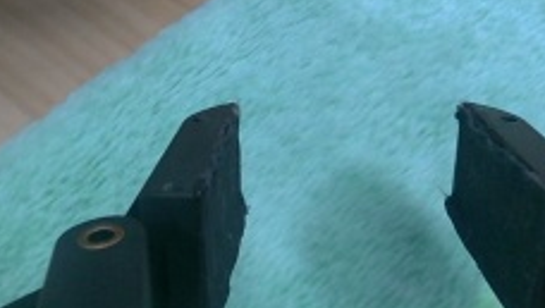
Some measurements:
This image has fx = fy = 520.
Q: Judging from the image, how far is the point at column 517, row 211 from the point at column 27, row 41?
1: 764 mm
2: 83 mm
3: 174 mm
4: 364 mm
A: 3
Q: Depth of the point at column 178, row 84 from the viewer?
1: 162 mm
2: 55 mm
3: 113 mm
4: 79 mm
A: 1
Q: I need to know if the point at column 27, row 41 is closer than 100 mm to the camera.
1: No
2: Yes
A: 1
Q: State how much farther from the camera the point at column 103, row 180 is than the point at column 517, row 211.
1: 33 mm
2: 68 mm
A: 2
